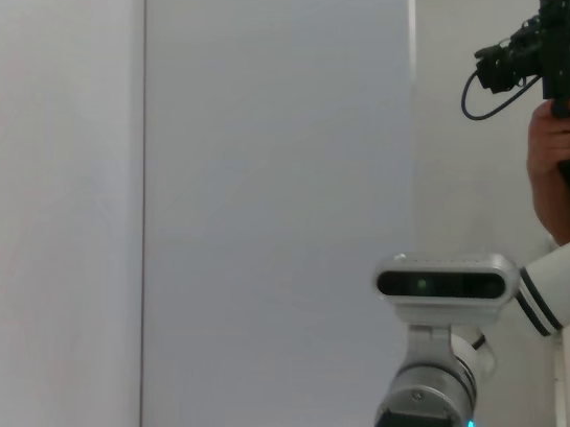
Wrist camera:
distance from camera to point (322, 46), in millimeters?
872

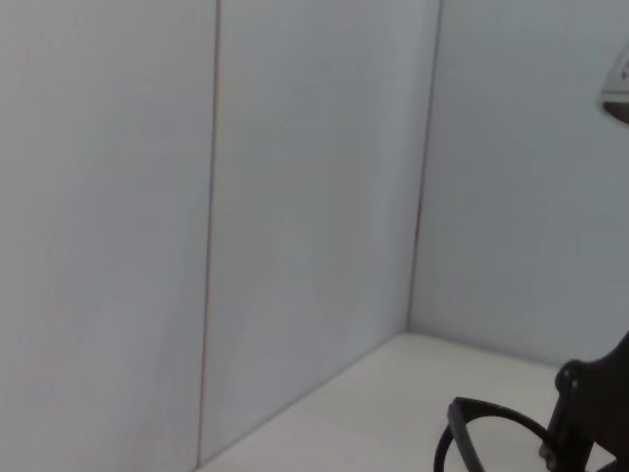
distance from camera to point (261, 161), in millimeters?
525

